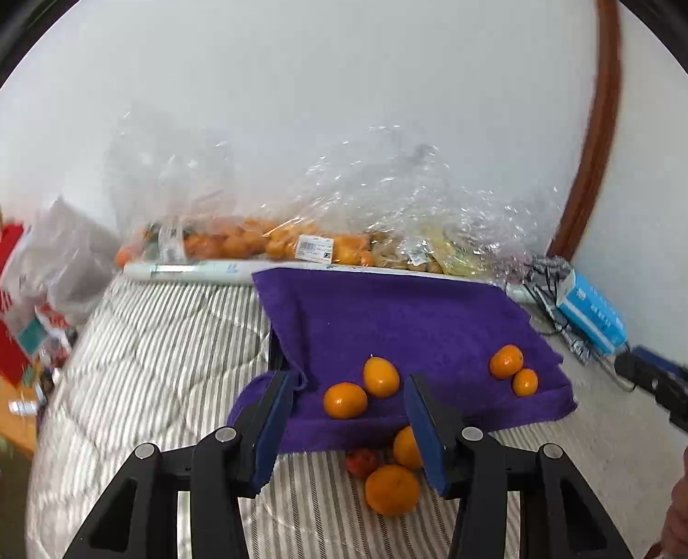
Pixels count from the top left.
lens-to-surface at <191, 118> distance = 0.354 metres
depth offset the surface at <273, 95> relative to the surface at <380, 360> = 0.111 metres
the surface at <238, 98> observed depth = 0.356 metres
the surface at <471, 304> depth estimate = 0.388 metres
distance camera to the surface at <467, 184> = 0.504 metres
the surface at <235, 296> camera distance = 0.347 metres
range the surface at <235, 296> to the surface at <380, 360> = 0.204 metres
